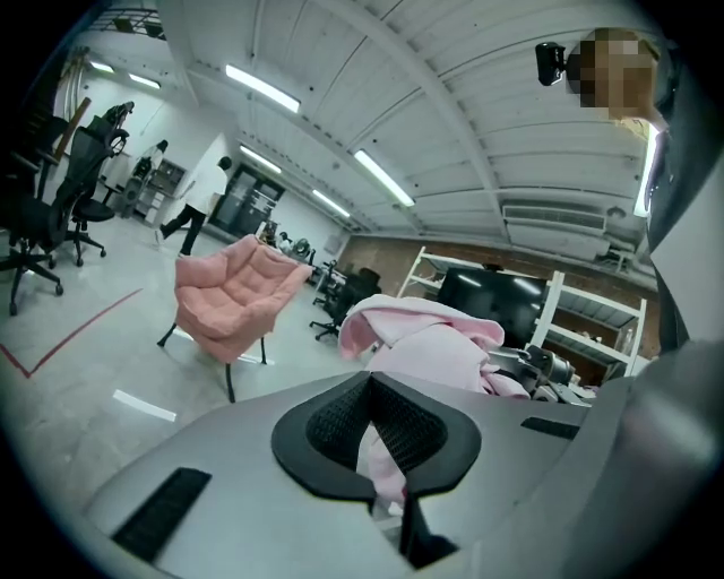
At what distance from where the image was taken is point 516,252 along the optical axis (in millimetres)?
2220

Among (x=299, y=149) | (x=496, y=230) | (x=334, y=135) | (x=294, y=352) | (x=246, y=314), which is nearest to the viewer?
(x=246, y=314)

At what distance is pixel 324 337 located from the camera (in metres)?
2.407

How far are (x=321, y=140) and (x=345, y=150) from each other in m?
0.458

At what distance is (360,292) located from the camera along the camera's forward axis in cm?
225.2

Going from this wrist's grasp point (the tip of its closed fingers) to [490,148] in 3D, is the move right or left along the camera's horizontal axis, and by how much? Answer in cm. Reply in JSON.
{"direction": "right", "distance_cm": 137.0}

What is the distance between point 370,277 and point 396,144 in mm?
1994

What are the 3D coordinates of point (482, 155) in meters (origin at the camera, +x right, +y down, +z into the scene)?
(1.281, -1.494, 1.402)

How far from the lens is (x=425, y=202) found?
308.5 cm

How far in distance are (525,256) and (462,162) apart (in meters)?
1.710

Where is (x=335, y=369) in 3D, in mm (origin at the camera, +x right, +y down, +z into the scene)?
(-350, 879, 1759)

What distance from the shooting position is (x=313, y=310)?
3437 millimetres

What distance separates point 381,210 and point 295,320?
355.0 cm

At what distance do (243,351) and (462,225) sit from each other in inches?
152.27

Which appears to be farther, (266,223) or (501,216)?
(266,223)

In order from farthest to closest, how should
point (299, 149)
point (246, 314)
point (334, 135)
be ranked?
point (299, 149)
point (334, 135)
point (246, 314)

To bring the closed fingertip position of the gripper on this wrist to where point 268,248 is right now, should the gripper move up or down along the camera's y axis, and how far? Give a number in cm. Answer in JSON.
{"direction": "up", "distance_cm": 39.3}

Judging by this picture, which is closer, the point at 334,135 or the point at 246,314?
the point at 246,314

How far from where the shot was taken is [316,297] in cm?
423.5

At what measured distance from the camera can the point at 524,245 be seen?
206.2cm

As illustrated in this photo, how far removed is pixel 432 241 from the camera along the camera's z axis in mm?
3658

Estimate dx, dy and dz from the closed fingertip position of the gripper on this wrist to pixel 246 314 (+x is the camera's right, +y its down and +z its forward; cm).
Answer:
(-58.5, 6.9, 60.1)

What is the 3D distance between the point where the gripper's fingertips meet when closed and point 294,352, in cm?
187.2

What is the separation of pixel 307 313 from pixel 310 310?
0.944ft

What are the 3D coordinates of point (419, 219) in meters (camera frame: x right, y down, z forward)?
(1.235, -1.660, 3.840)

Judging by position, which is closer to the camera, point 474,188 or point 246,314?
point 246,314

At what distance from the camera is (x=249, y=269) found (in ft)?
3.790
